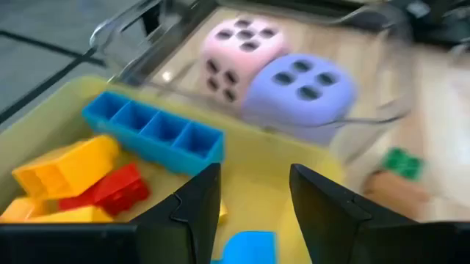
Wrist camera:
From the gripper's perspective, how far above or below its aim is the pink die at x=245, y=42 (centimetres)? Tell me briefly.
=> Around 6.0 cm up, I think.
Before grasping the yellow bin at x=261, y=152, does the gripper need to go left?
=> no
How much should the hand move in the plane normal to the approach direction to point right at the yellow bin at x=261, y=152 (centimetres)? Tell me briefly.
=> You'd move 1.2 cm right and 3.1 cm down.
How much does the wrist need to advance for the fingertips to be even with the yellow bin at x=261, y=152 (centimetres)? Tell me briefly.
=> 9.5 cm forward.
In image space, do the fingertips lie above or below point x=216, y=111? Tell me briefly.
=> The fingertips appear below point x=216, y=111 in the image.
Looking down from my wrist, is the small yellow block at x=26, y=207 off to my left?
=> yes
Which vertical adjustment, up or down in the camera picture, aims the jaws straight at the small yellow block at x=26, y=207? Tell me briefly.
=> Down, as the camera sees it.
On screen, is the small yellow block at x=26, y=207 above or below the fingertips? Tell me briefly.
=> In the 2D image, the small yellow block at x=26, y=207 is below the fingertips.
